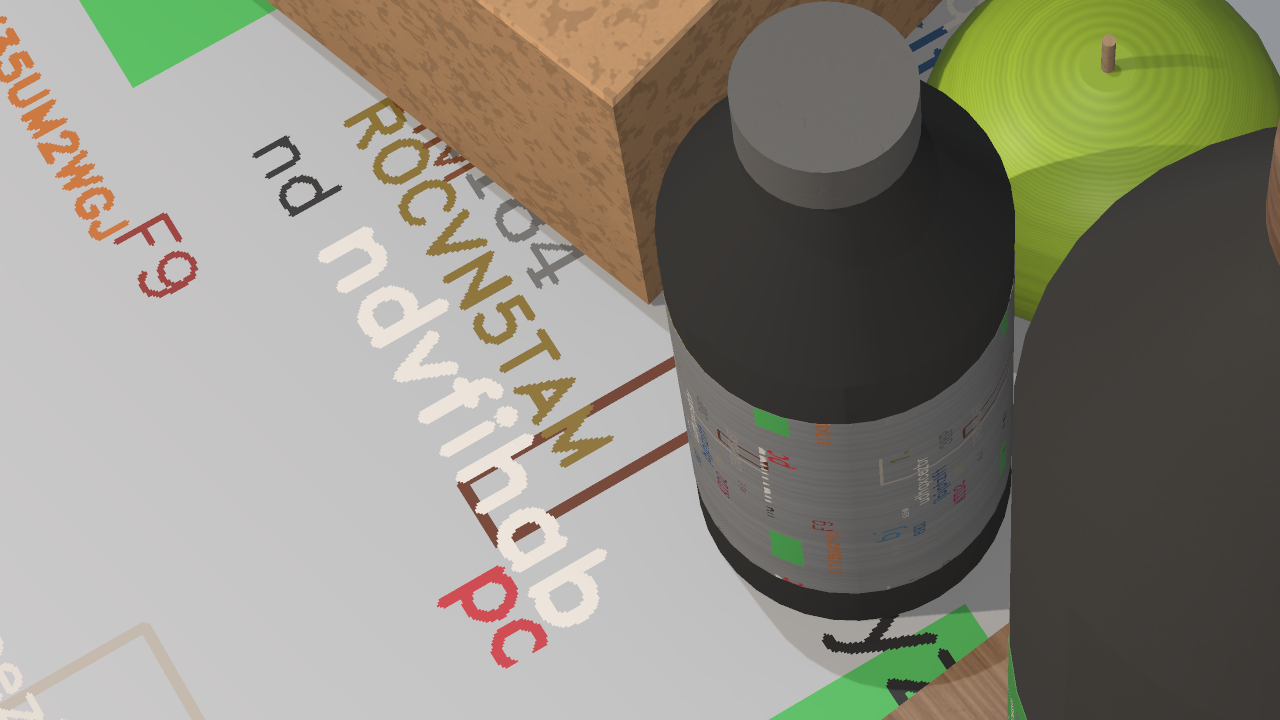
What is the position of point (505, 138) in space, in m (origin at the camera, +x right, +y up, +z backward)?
(-0.026, 0.042, -0.792)

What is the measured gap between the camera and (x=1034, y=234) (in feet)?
2.466

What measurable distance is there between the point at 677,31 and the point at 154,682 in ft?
0.534

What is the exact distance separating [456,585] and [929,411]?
129mm

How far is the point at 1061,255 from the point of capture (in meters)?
0.752

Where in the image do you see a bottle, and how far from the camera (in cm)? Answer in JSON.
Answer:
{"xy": [842, 318], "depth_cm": 66.8}

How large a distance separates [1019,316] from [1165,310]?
0.891 feet

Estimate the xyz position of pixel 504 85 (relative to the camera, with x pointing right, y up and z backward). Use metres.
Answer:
(-0.025, 0.051, -0.767)

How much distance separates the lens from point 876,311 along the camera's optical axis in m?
0.668

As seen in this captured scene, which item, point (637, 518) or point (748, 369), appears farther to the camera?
point (637, 518)

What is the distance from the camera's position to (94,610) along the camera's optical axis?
2.597ft

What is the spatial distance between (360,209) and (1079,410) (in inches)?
12.60

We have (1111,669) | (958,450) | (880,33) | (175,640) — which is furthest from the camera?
(175,640)

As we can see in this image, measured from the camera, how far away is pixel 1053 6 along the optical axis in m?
0.758

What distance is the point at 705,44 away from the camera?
2.445ft

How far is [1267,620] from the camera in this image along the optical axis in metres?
0.509

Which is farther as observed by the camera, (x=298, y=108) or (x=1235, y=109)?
(x=298, y=108)

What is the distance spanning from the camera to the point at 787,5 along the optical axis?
765mm
